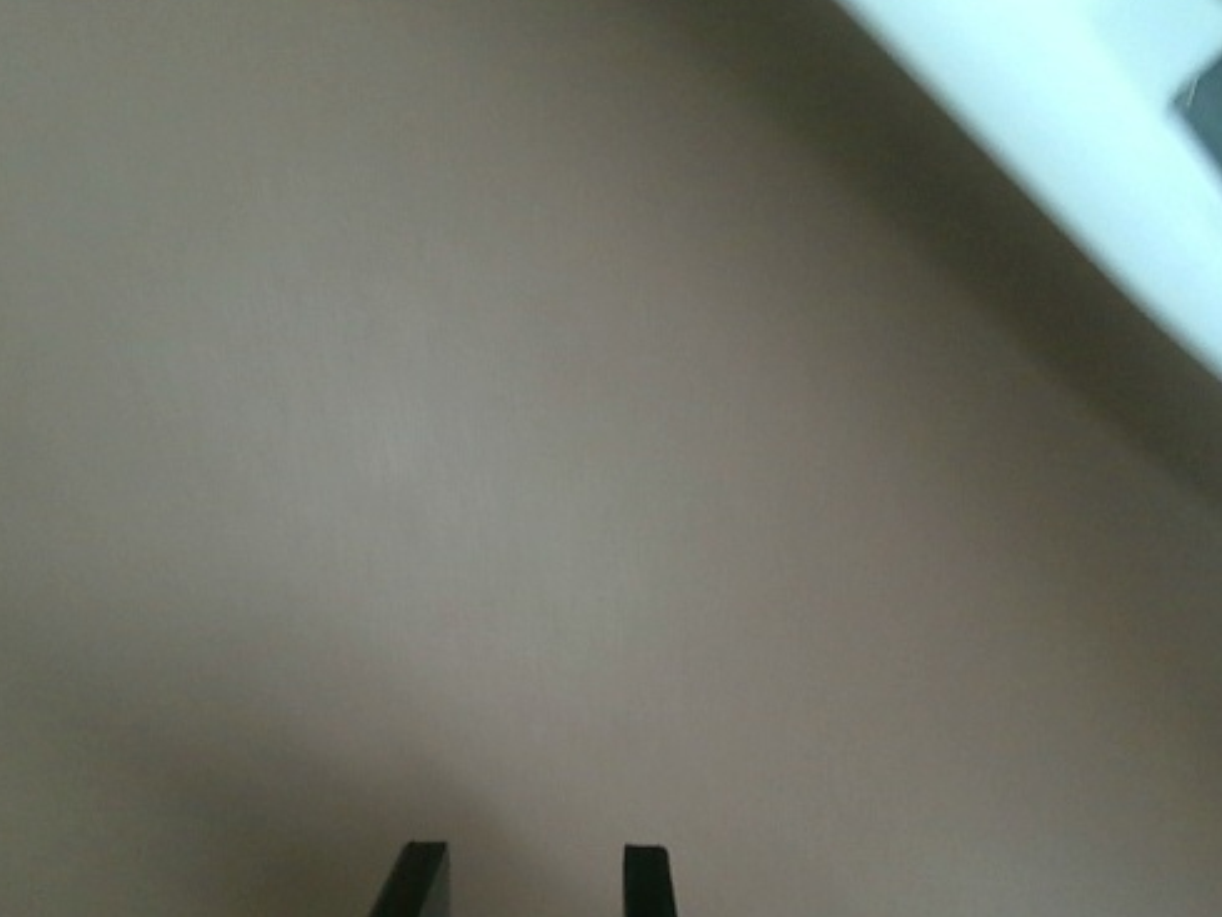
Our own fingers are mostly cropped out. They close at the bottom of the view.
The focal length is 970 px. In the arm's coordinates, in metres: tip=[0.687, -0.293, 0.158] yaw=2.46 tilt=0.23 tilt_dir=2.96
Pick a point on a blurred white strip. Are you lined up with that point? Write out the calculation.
Blurred white strip: pixel (1038, 73)
Spot straight below the gripper: (468, 726)
Gap right in the picture ≈ 0.244 m
Gap up in the picture ≈ 0.258 m
Picture right, in the arm's axes = (cos(yaw), sin(yaw)) = (cos(2.46), sin(2.46)) = (-0.777, 0.630)
Picture up, in the arm's axes = (-sin(yaw), cos(yaw)) = (-0.630, -0.777)
Move = gap right * picture right + gap up * picture up = 0.244 * (-0.777, 0.630) + 0.258 * (-0.630, -0.777) = (-0.352, -0.047) m
New position = tip + move = (0.687, -0.293) + (-0.352, -0.047) = (0.335, -0.340) m
Distance to move = sqrt((-0.352)^2 + (-0.047)^2) = 0.355 m
Lined up (within 0.02 m)? 0.355 >= 0.02, so no
